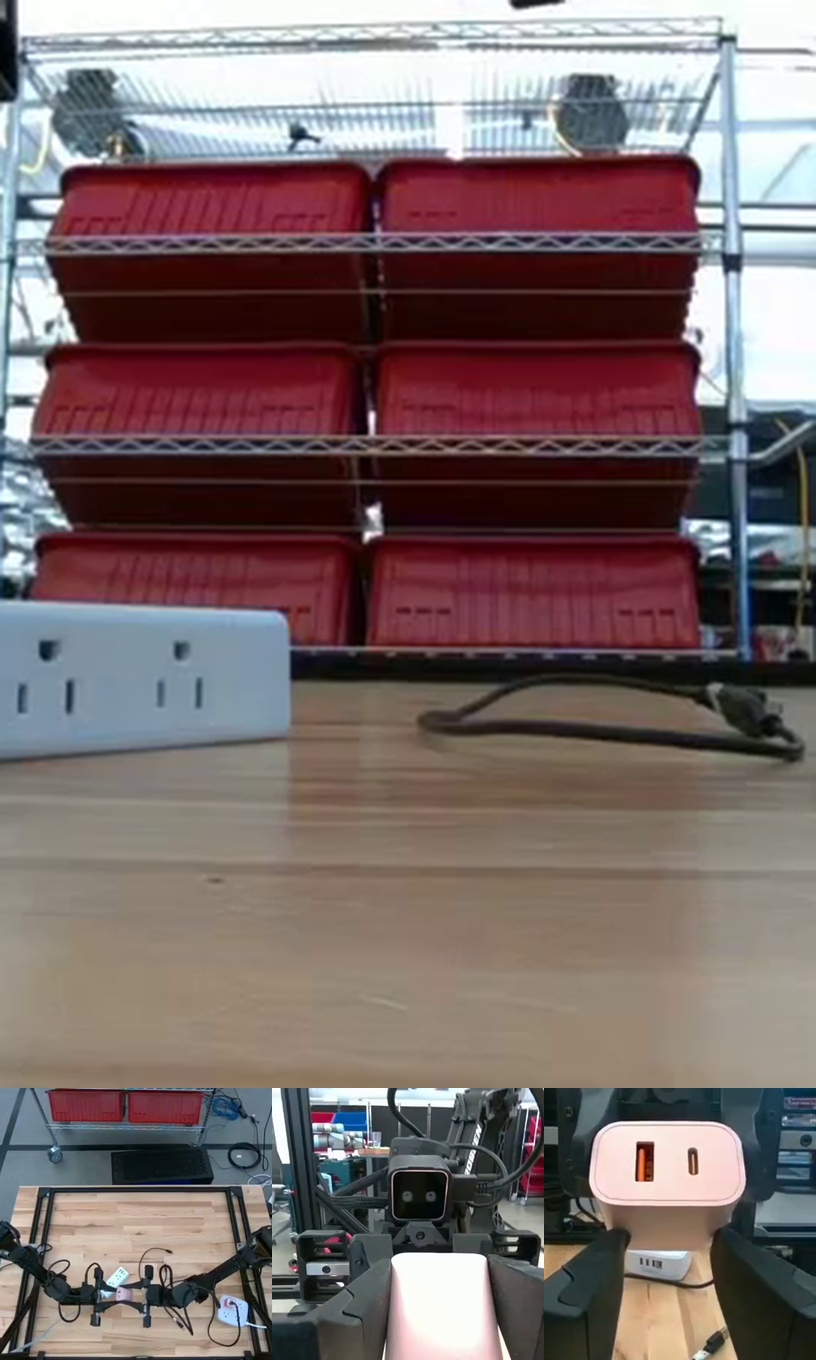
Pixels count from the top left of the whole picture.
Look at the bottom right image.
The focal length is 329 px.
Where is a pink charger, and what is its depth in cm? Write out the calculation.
Location: (667, 1162)
Endpoints: (589, 1185), (745, 1185)
Apparent size = 745 - 589 = 156 px
Real size ≈ 4.4 cm
Depth = focal length · real size / apparent size = 329 · 4.4 / 156 = 9.3 cm
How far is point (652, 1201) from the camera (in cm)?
9.0
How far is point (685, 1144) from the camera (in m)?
0.098
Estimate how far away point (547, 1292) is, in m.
0.063
